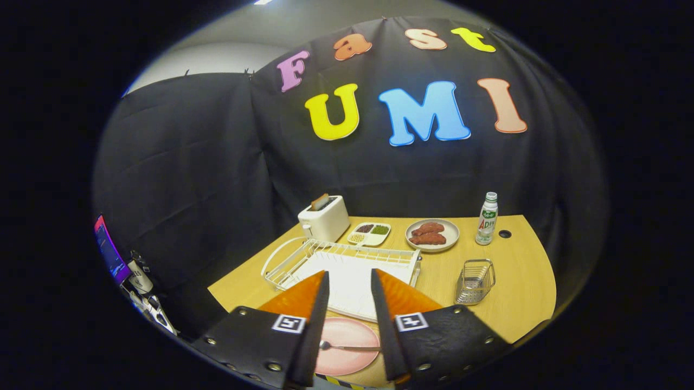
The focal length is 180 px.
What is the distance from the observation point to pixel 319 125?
2.744 feet

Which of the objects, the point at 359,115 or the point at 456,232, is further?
the point at 359,115

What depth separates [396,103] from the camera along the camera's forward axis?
64.1cm

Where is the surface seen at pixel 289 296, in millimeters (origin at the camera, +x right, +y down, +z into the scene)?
(-41, 70, 95)

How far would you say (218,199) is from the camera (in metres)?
0.85

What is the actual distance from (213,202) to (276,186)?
46.4 centimetres

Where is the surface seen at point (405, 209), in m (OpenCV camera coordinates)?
(0.254, 0.040, 0.821)

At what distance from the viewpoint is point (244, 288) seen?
48.8cm

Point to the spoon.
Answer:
(347,346)

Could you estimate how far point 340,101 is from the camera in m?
0.74

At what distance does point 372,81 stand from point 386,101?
0.14 m

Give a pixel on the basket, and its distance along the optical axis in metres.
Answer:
(475, 280), 0.334 metres

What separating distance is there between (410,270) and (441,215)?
473mm

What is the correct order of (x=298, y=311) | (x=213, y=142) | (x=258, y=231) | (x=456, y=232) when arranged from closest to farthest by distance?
(x=298, y=311)
(x=456, y=232)
(x=213, y=142)
(x=258, y=231)

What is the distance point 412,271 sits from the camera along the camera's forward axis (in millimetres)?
374

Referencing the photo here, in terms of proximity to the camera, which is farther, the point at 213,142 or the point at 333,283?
the point at 213,142

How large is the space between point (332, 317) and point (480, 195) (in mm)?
756

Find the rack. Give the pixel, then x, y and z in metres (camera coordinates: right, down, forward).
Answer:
(341, 265), at (-0.034, 0.244, 0.559)

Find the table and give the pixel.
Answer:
(520, 271)

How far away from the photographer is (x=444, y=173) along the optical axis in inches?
26.55

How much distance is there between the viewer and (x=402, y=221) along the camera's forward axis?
792 millimetres
